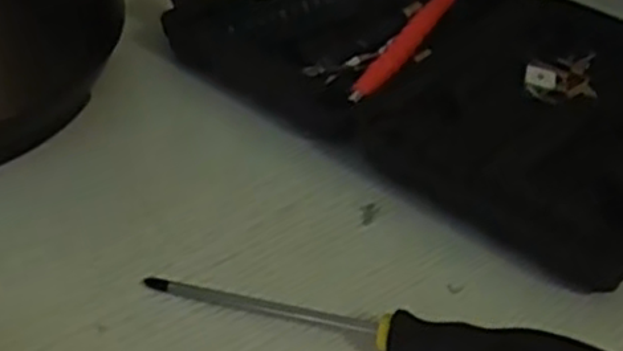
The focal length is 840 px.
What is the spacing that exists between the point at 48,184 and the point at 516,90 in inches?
11.39

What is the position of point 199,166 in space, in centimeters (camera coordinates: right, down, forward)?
(-6.4, -0.5, 48.4)

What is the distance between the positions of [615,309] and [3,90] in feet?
1.168

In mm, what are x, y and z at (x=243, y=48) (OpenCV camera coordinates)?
(-44, -83, 547)

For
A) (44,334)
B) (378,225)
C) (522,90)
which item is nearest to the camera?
(44,334)

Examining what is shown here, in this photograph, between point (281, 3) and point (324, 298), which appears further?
point (281, 3)

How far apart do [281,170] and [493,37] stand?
179 mm

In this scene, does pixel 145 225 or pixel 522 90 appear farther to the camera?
pixel 522 90

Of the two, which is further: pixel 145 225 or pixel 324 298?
pixel 145 225

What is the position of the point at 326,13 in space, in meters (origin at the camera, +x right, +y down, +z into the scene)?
(0.010, -0.109, 0.563)

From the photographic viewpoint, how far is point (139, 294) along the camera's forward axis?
0.412 m

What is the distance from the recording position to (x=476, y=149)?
46.7 cm

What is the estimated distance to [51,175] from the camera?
0.482 meters

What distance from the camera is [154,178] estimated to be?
1.568ft

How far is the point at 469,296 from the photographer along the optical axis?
16.20 inches

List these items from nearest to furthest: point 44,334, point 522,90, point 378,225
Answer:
1. point 44,334
2. point 378,225
3. point 522,90

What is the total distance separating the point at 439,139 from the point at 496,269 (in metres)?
0.087

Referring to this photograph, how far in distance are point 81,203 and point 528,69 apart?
0.946 feet

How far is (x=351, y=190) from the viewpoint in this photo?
46.9 centimetres

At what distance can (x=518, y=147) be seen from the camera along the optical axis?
467 mm

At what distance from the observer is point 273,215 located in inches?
17.95

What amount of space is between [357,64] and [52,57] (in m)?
0.187

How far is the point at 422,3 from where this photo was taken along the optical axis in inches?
23.19
